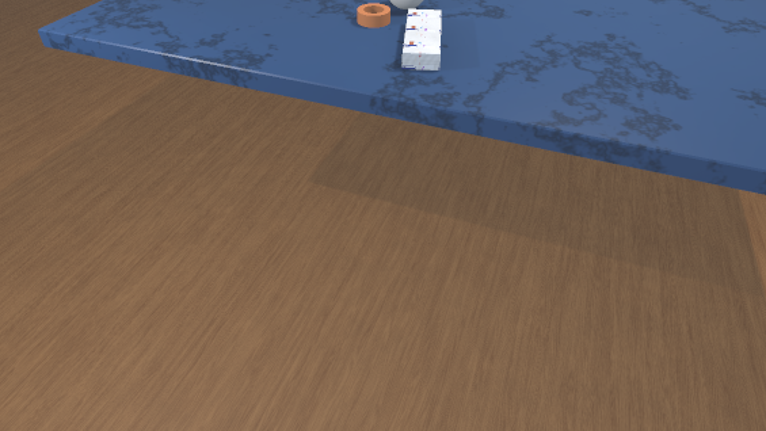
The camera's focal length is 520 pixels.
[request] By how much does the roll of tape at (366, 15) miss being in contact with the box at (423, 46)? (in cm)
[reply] 2.8 centimetres
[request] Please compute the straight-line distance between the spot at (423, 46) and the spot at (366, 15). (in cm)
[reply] 14.5 centimetres
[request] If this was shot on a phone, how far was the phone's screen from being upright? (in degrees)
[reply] 43 deg
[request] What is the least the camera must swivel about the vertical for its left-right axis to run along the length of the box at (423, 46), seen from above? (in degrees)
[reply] 85 deg
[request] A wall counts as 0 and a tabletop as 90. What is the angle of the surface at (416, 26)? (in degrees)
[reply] 90 deg
